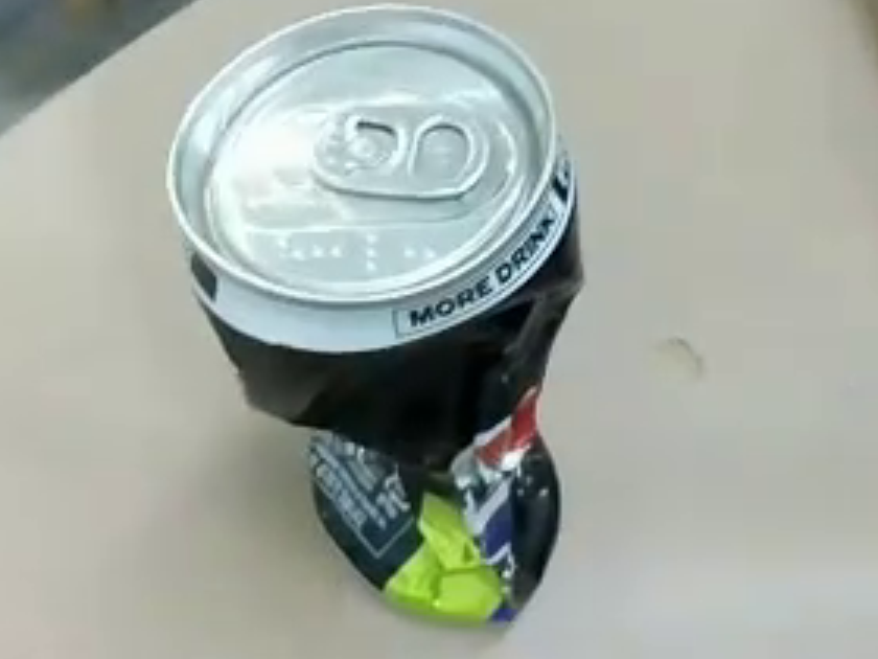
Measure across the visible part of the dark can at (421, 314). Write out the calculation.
Physical size ≈ 4.9 cm
Edges: (238, 370), (577, 267)
Apparent size = √((577 - 238)² + (370 - 267)²) = 354 px
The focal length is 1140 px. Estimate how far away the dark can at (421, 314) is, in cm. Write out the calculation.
Depth = focal length · physical size / apparent size = 1140 · 4.9 / 354 = 15.8 cm
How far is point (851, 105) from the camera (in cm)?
31.7
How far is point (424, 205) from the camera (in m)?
0.146
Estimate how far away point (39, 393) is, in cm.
27.6
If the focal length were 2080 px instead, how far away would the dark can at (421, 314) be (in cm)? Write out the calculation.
Depth = focal length · physical size / apparent size = 2080 · 4.9 / 354 = 28.8 cm
